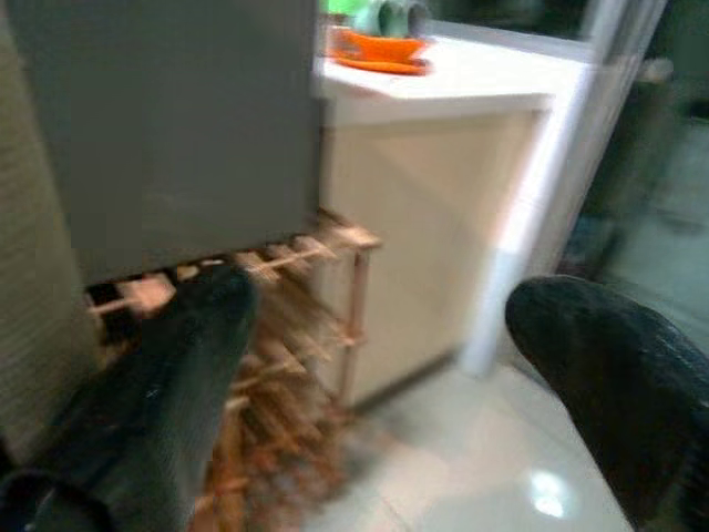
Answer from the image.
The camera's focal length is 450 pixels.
[request] 50 cm: is the orange dish located at column 377, row 50 farther than that from the camera?
[reply] Yes.
[request] 100 cm: is the spot at column 213, row 246 farther than that from the camera?
[reply] No.
[request] 100 cm: is the spot at column 565, row 113 farther than that from the camera?
[reply] No.
[request] 200 cm: is the spot at column 463, row 353 farther than that from the camera?
[reply] No.
[request] 220 cm: is the spot at column 464, row 267 farther than that from the camera?
[reply] No.
[request] 200 cm: is the spot at column 389, row 440 farther than that from the camera?
[reply] No.
[request] How far is the spot at column 389, row 440 located from the orange dish located at column 377, row 50 in cm?
[reply] 79.2 cm.
[request] Which is further off, the spot at column 225, row 320 or the spot at column 453, row 284?
[reply] The spot at column 453, row 284.
